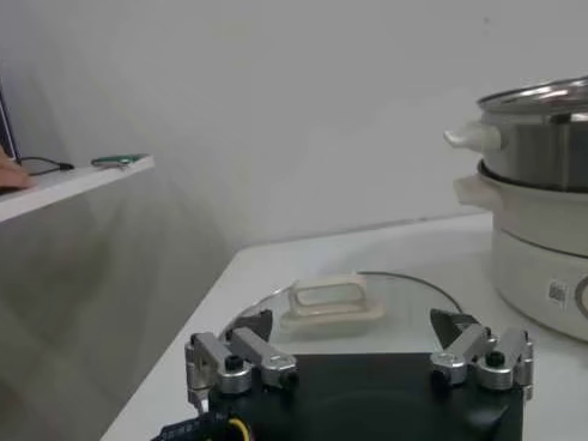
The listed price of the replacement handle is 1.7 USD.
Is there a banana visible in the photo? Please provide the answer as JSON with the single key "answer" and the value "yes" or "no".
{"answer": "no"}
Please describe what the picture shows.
The picture shows a robotic gripper in front of a transparent lid with a pale handle resting on a white table, with an electric cooking pot on the right and part of a person's hand at a white surface on the left.
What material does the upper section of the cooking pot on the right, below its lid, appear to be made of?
The upper section of the pot appears to be made of metal.
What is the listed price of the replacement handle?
The listed price of the replacement handle is 1.7 USD.
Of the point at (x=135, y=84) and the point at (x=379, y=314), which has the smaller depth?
the point at (x=379, y=314)
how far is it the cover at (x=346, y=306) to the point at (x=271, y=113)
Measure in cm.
roughly 41.5 cm
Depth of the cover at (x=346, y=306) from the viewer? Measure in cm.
roughly 42.5 cm
